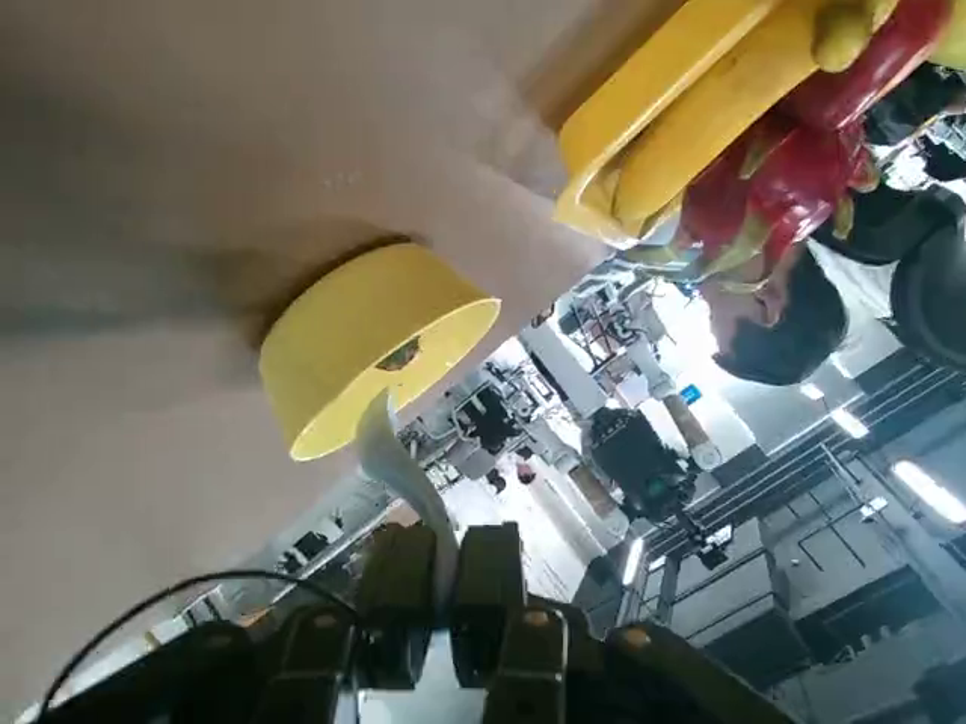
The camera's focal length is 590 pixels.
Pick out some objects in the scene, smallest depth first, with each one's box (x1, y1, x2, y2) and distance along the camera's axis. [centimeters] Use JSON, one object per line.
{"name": "yellow bowl", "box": [260, 243, 500, 460], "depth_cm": 22.3}
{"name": "yellow basket", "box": [555, 0, 850, 249], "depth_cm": 28.0}

